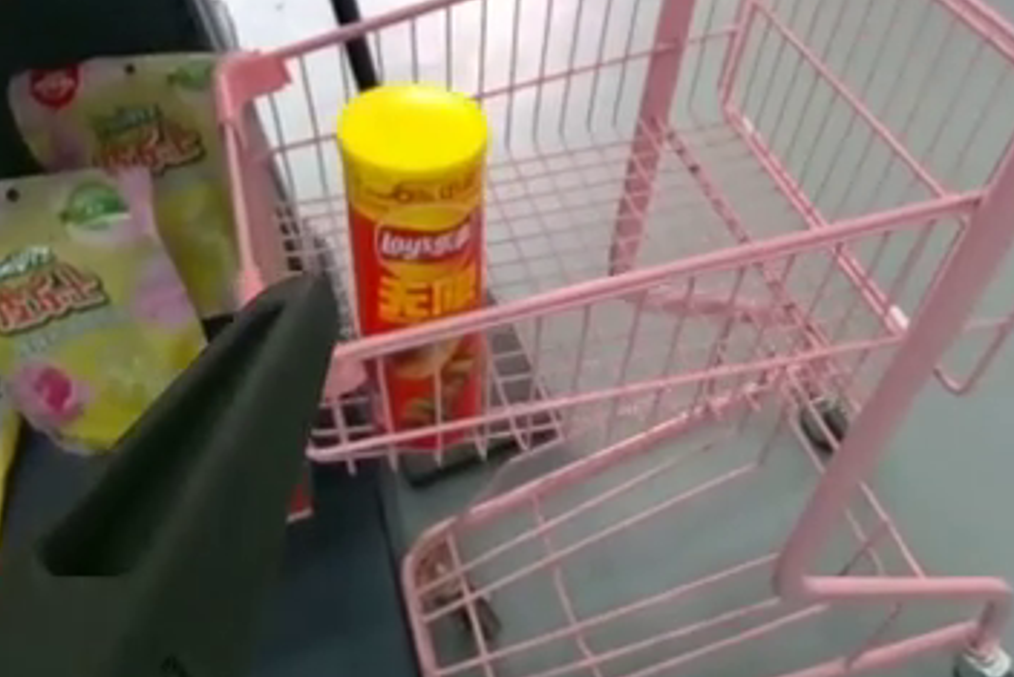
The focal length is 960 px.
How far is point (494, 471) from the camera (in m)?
1.266
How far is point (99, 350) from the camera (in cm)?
63.7
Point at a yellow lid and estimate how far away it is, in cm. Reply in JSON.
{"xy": [410, 128], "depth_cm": 43.3}
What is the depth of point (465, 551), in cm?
117.6
